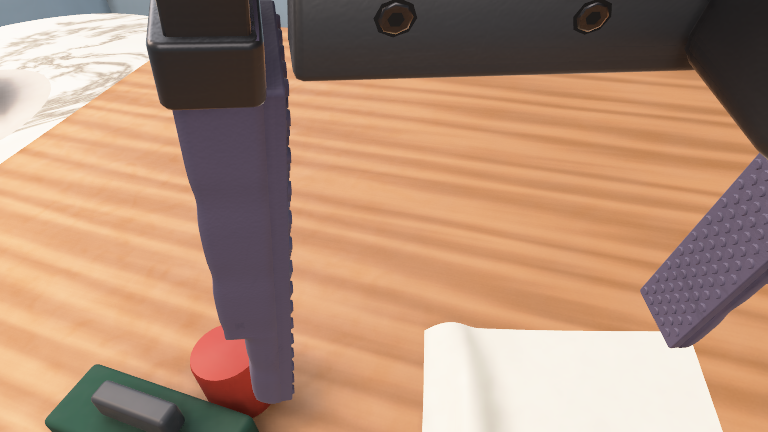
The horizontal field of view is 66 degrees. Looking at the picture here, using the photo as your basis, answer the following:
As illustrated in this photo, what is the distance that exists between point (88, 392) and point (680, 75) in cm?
71.1

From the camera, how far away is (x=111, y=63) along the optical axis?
1.013m

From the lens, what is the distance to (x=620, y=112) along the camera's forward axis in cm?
67.3

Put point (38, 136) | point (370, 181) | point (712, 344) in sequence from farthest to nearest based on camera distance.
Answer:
point (38, 136), point (370, 181), point (712, 344)

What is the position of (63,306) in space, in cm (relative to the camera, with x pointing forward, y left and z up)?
(54.8, 29.8, -8.4)

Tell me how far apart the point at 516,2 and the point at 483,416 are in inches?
14.46

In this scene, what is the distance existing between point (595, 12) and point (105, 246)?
2.053 feet

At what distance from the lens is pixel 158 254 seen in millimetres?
587

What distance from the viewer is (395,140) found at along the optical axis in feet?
2.263

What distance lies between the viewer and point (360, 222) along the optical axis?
22.99 inches

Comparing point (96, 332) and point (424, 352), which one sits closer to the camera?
point (424, 352)

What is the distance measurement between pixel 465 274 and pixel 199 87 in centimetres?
44.8

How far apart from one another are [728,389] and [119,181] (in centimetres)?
64.5

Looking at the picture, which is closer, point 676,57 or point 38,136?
point 676,57

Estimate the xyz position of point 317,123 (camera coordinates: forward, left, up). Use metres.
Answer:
(0.744, 0.084, 0.117)

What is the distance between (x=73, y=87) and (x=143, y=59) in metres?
0.121

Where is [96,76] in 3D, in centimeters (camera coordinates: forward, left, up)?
(97.8, 47.7, 23.2)

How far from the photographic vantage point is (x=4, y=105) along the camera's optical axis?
3.076ft

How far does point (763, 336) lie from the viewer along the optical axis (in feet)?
1.398

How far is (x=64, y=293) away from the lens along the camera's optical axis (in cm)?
56.1

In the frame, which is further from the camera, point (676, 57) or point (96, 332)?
point (96, 332)

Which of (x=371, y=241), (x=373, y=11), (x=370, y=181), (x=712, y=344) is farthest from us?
(x=370, y=181)

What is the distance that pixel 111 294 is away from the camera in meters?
0.552
